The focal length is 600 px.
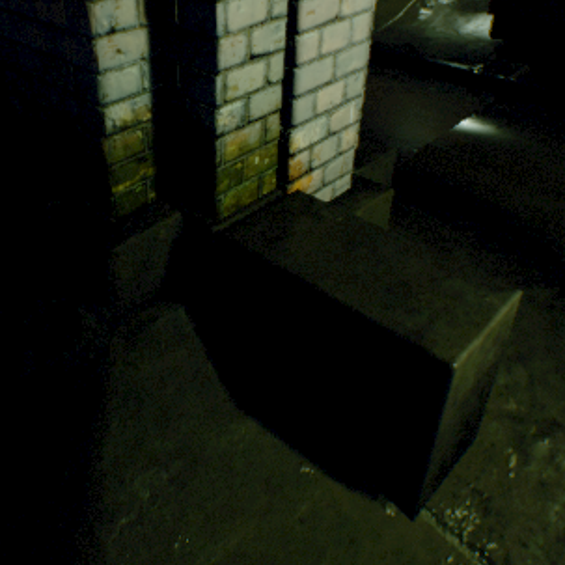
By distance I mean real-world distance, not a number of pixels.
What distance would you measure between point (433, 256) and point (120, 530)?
103cm

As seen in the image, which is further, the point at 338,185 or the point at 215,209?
the point at 338,185

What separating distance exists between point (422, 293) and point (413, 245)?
0.66 feet

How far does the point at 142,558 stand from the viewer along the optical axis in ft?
4.79

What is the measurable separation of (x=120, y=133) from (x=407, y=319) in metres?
0.87

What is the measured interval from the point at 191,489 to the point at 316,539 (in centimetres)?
32

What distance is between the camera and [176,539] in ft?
4.95

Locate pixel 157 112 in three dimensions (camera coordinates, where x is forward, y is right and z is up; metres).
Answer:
(1.63, -0.36, 0.49)

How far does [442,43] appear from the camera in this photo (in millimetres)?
4896

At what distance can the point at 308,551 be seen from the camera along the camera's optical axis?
1.61 metres

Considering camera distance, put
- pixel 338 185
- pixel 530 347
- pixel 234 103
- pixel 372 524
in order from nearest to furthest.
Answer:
1. pixel 234 103
2. pixel 372 524
3. pixel 338 185
4. pixel 530 347

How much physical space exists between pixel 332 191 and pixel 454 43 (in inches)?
136

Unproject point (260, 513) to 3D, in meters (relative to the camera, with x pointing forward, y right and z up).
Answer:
(1.62, -0.07, -0.56)

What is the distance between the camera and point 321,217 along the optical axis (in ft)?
5.85

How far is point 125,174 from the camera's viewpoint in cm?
165

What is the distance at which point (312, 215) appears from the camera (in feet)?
5.87

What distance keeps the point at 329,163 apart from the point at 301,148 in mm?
197

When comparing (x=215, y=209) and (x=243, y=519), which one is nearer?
(x=243, y=519)

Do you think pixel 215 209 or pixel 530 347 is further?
pixel 530 347

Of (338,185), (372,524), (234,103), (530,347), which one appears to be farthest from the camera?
(530,347)

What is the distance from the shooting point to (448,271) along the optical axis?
64.1 inches

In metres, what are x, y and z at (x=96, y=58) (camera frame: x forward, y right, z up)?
(1.39, -0.47, 0.57)

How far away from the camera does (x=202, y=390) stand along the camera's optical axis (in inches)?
67.7
